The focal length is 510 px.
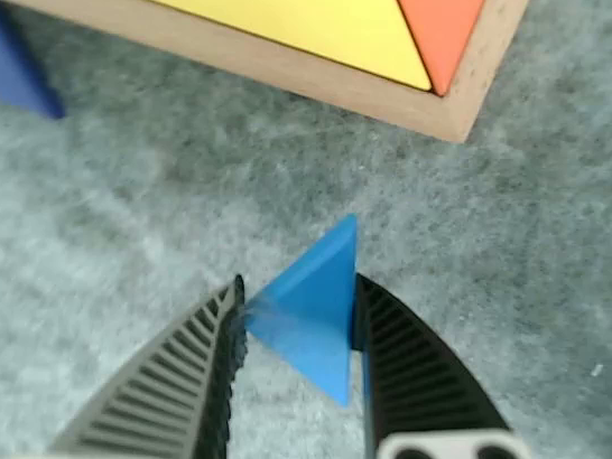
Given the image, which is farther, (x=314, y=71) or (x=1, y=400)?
(x=1, y=400)

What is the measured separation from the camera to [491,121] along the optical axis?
5.24 inches

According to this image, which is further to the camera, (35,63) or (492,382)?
(492,382)

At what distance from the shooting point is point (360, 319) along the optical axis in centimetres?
11.2

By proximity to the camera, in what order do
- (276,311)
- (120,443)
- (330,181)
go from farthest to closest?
(330,181) > (276,311) > (120,443)

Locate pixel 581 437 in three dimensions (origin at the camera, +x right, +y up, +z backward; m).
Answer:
(0.096, -0.072, -0.179)

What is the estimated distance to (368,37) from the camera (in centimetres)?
11.8

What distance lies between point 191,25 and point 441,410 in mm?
94

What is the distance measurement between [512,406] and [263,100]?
0.425ft

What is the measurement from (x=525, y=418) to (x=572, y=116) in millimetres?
102

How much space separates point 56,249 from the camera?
15.4cm

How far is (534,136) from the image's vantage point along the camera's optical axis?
0.135 metres

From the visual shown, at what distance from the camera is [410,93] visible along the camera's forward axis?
0.123 metres

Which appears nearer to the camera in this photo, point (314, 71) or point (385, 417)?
point (385, 417)

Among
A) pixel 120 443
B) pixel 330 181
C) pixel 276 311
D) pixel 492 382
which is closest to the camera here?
pixel 120 443

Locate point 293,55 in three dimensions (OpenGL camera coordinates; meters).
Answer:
(-0.003, 0.041, -0.119)

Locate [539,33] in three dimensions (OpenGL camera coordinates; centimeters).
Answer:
(5.7, 4.8, -12.4)

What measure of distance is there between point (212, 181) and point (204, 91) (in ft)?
0.083

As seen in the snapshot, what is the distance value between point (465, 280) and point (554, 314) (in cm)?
3.0

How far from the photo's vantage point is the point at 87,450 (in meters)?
0.077

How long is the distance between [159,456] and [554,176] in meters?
0.119

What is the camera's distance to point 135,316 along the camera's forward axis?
167mm

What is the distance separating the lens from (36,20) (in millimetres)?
122
